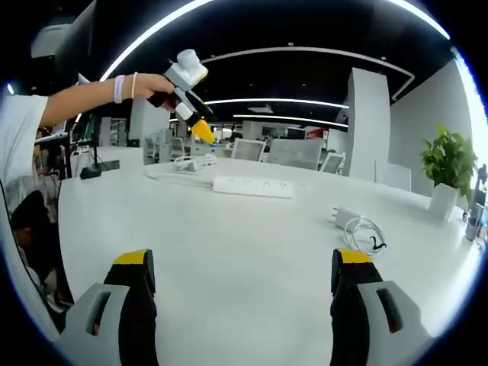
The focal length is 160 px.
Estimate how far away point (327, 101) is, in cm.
371.4
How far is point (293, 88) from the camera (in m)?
3.603
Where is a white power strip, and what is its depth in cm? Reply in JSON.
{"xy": [226, 184], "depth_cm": 38.2}
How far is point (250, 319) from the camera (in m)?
0.090
